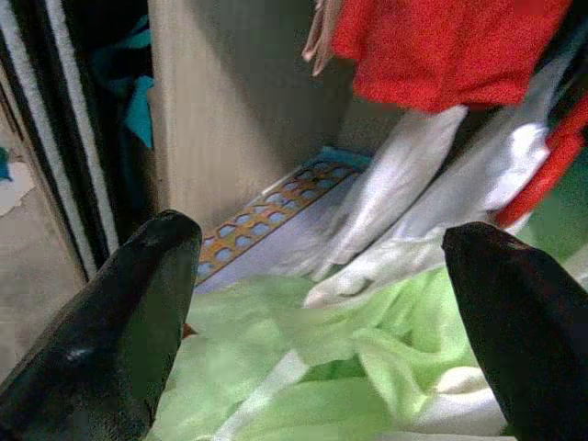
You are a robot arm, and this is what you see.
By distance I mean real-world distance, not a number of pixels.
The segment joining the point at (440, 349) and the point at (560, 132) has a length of 106mm.
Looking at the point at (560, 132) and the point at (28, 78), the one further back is the point at (28, 78).
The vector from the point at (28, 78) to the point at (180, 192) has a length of 277mm.
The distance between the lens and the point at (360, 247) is 230mm.
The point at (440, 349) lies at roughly 175mm from the camera.
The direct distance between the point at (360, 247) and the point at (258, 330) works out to 136mm.
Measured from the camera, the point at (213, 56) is 471mm away.
